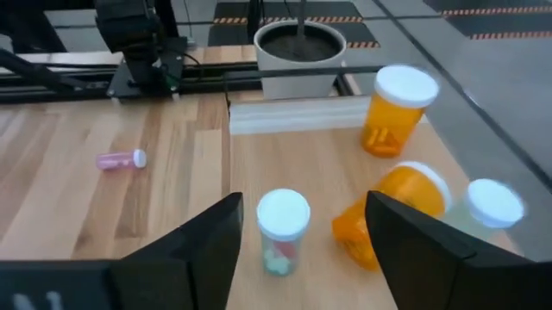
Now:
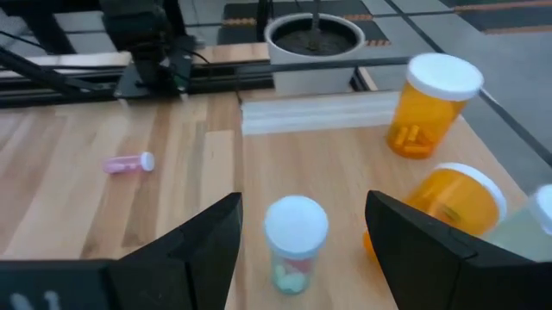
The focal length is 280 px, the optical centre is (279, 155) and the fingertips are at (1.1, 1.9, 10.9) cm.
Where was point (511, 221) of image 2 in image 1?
[452, 211]
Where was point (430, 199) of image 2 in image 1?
[390, 192]
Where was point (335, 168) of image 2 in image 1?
[313, 165]
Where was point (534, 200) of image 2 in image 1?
[466, 192]
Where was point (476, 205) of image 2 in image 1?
[427, 197]
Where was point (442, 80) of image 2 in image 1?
[403, 90]
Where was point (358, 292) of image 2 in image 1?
[330, 273]
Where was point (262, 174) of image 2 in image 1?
[248, 170]
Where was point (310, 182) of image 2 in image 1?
[292, 178]
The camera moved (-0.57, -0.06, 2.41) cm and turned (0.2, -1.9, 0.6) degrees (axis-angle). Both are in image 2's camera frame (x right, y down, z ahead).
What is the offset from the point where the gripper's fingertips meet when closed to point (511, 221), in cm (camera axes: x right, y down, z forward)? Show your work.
Same point in image 1: (452, 211)
Lens distortion: small
Corrected for the turn = (452, 211) rotated by (-0.2, 1.9, -0.6) degrees = (466, 211)
Disparity in x = 466 - 511 = -45 px
Pixels from centre = 466 - 279 = 187 px
Depth = (focal length · move right - pixels from centre · move ahead) / disparity = (280 · (-0.57) - 187 · 2.41) / (-45) = (-159.6 - 450.67) / (-45) = -610.27 / (-45) = 13.6 cm
Right of the camera ≈ 11.4 cm
Down from the camera ≈ 3.3 cm
From the fingertips = (right, down, depth) - fingertips = (11.4, 3.3, 13.6) - (1.1, 1.9, 10.9) = (10.3, 1.4, 2.7) cm
Would closing now pinch that exact spot? no
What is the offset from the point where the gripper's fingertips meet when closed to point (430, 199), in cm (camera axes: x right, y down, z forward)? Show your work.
Same point in image 1: (390, 192)
Lens distortion: small
Corrected for the turn = (390, 192) rotated by (-0.2, 1.9, -0.6) degrees = (401, 192)
Disparity in x = 401 - 430 = -29 px
Pixels from centre = 401 - 279 = 122 px
Depth = (focal length · move right - pixels from centre · move ahead) / disparity = (280 · (-0.57) - 122 · 2.41) / (-29) = (-159.6 - 294.02) / (-29) = -453.62 / (-29) = 15.6 cm
Right of the camera = (x - centre x) · depth / focal length = (430 - 279) · 15.6 / 280 = 8.4 cm
Down from the camera = (y - centre y) · depth / focal length = (199 - 155) · 15.6 / 280 = 2.5 cm
From the fingertips = (right, down, depth) - fingertips = (8.4, 2.5, 15.6) - (1.1, 1.9, 10.9) = (7.3, 0.6, 4.7) cm
Would closing now pinch that exact spot? no
